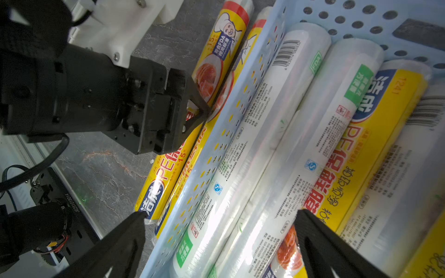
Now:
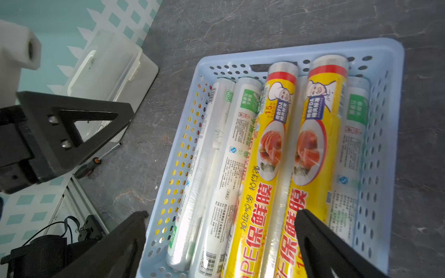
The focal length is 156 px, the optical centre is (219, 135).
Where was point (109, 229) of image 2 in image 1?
[78, 196]
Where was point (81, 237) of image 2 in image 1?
[34, 193]
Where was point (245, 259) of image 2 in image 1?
out of view
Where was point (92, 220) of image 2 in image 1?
[50, 175]
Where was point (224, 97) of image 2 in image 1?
[311, 65]
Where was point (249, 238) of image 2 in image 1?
out of view
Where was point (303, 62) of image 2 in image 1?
out of view
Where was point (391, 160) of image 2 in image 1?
out of view
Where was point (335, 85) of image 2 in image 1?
out of view
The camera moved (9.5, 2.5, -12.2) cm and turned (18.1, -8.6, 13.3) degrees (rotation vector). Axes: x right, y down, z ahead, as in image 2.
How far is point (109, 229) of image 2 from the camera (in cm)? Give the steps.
In image 1: (78, 196)
Lens distortion: small, but non-square pixels can throw off triangulation
Estimated depth: about 39.6 cm
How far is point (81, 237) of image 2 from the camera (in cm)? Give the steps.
In image 1: (34, 193)
Lens distortion: small, but non-square pixels can throw off triangulation
Estimated depth: about 41.9 cm
